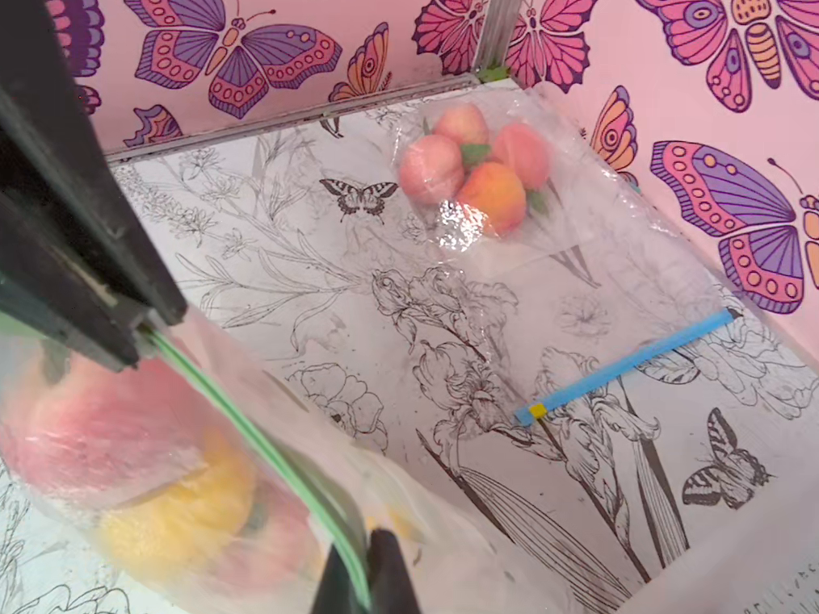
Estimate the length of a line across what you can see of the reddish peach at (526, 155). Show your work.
True span: about 7.1 cm
Endpoints: (499, 131), (549, 176)
Span in pixels = sqrt((549 - 499)^2 + (176 - 131)^2) = 67 px
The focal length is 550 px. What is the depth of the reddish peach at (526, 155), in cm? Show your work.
Distance from the camera = focal length * true span / span in pixels = 550 * 7.1 / 67 = 58.3 cm
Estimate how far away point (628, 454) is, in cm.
44.7
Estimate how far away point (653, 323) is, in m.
0.533
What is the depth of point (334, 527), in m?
0.086
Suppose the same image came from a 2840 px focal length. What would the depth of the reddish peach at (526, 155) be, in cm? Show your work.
Distance from the camera = focal length * true span / span in pixels = 2840 * 7.1 / 67 = 301.0 cm
